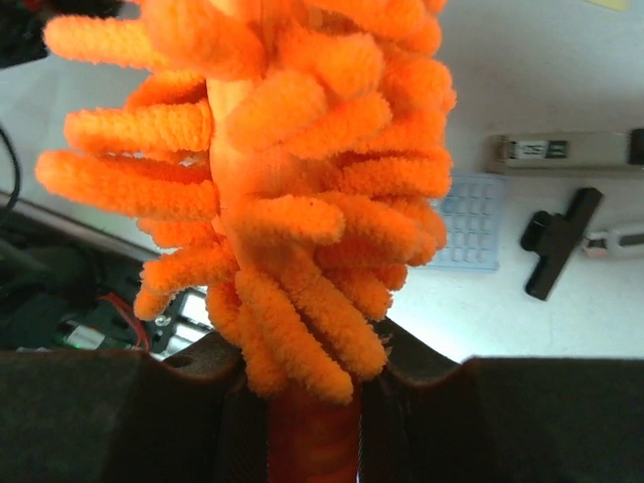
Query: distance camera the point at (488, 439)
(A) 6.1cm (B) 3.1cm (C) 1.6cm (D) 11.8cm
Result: B
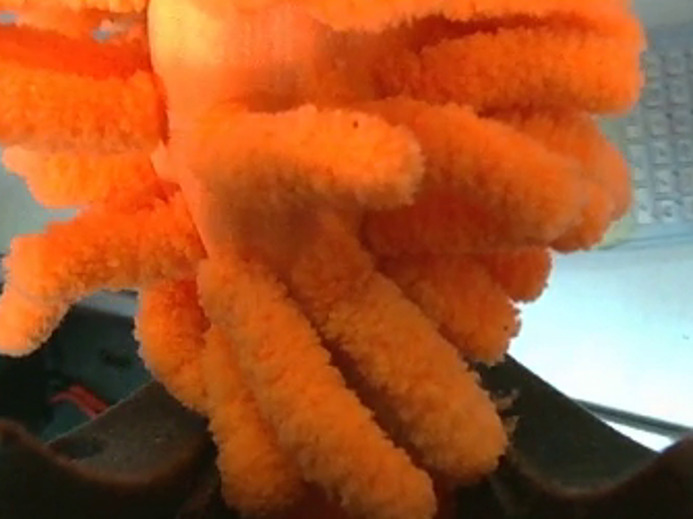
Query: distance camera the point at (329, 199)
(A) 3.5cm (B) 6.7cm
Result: B
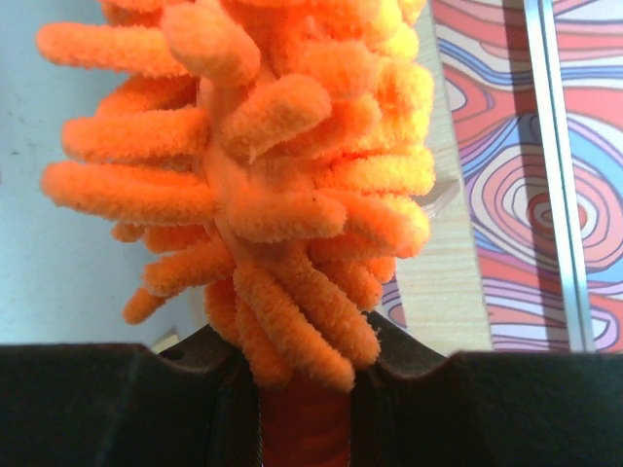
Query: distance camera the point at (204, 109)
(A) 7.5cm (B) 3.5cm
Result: A
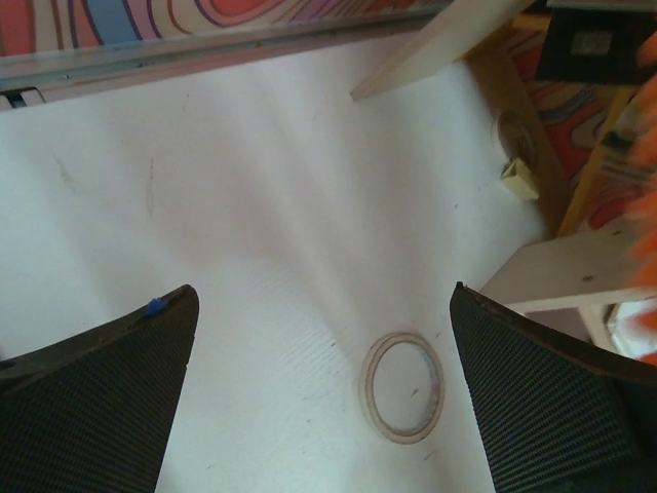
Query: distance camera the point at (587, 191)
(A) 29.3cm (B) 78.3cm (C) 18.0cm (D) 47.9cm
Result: D
